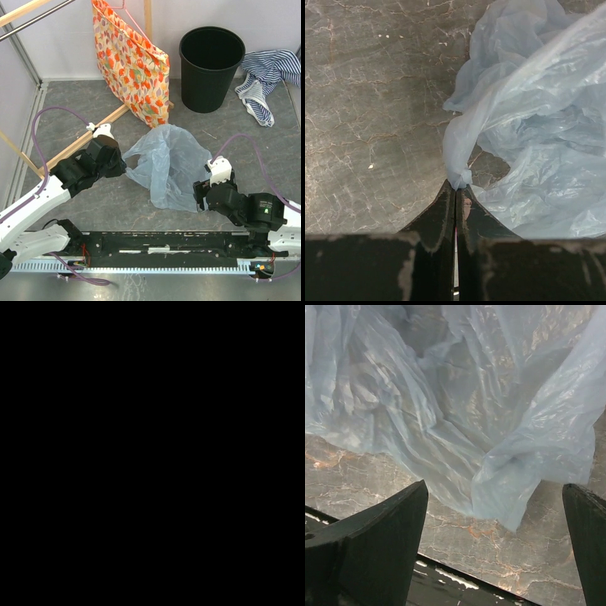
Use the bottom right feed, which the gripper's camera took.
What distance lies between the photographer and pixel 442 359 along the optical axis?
284 mm

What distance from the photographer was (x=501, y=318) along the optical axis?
0.899ft

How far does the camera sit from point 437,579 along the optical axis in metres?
0.273

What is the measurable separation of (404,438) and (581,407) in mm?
173

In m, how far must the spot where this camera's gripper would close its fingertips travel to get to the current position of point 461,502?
0.131

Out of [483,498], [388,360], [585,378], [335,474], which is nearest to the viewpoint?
[585,378]

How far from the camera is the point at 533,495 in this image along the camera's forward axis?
0.859 ft

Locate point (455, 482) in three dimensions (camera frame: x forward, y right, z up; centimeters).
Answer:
(27.7, 0.1, -2.8)

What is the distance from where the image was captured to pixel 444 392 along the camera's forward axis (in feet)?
0.930

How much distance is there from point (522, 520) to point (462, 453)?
9.0cm

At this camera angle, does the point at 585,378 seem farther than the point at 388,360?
No

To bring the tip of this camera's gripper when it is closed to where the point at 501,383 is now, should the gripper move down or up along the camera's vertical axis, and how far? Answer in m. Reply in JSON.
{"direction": "up", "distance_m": 0.090}

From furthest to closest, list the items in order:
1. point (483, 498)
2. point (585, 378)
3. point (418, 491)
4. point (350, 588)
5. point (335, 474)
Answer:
1. point (335, 474)
2. point (483, 498)
3. point (585, 378)
4. point (418, 491)
5. point (350, 588)

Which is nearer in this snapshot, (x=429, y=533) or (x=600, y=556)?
(x=600, y=556)

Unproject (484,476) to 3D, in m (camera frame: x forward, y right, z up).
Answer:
(0.242, 0.027, -0.018)

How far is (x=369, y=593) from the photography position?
87mm

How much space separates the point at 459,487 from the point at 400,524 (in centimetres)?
16.7

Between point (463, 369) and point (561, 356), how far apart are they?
10.1cm

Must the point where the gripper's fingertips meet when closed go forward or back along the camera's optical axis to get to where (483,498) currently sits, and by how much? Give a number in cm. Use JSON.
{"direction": "forward", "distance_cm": 10.2}

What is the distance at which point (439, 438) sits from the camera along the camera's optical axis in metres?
0.282

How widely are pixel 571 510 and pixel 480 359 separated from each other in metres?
0.199

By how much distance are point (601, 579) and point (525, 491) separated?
148 mm

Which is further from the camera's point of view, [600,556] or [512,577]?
[512,577]

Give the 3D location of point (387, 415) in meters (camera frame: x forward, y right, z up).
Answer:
(0.283, -0.066, 0.040)

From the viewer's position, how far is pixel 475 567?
0.878ft

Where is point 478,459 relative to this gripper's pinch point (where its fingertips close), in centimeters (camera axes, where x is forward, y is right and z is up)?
(12.6, 0.2, 1.3)

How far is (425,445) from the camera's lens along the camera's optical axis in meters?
0.284
